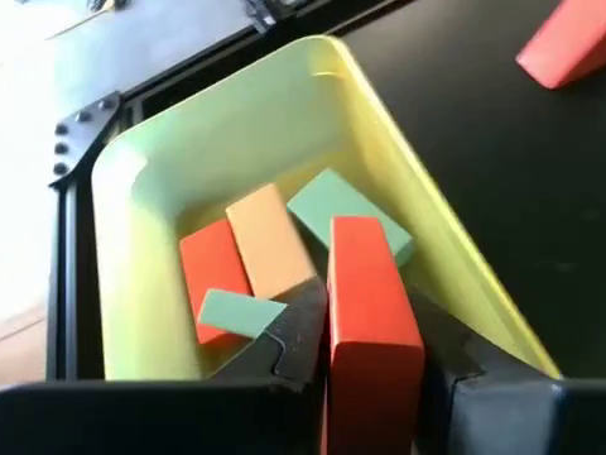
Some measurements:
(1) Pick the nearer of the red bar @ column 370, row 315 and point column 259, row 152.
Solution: The red bar @ column 370, row 315
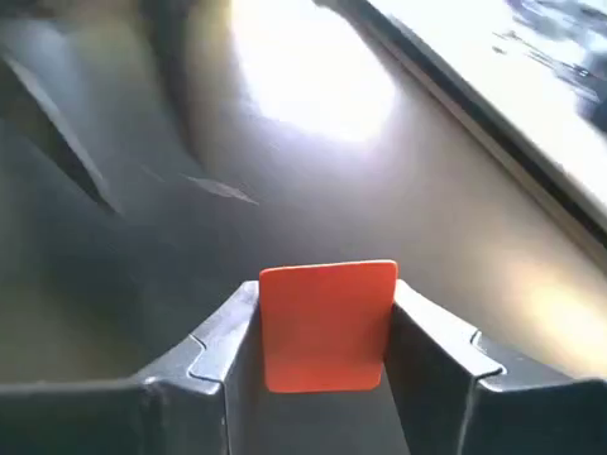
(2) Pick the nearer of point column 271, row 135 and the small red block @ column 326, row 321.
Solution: The small red block @ column 326, row 321
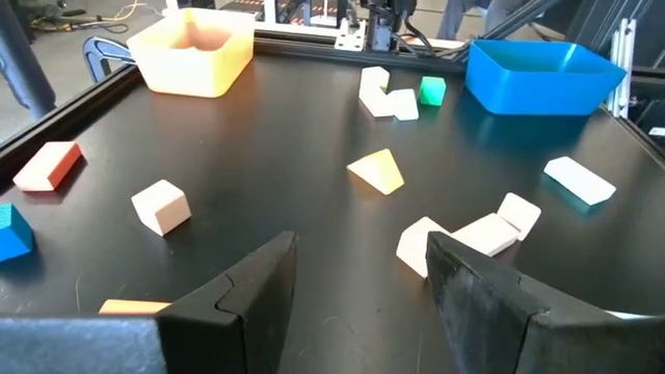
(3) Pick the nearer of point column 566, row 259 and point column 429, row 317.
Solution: Point column 429, row 317
